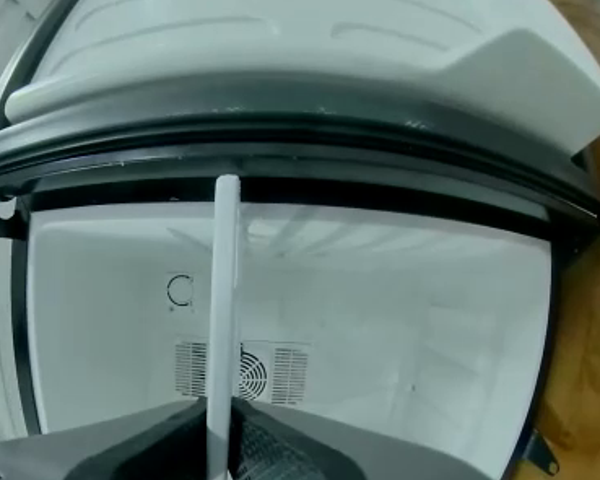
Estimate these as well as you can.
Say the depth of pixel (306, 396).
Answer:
about 13.0 in
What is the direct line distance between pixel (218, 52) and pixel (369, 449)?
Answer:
about 6.4 in
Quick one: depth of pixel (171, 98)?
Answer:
about 3.5 in
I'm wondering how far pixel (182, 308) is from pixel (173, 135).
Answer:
about 11.3 in
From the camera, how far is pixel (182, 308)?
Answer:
about 12.3 in
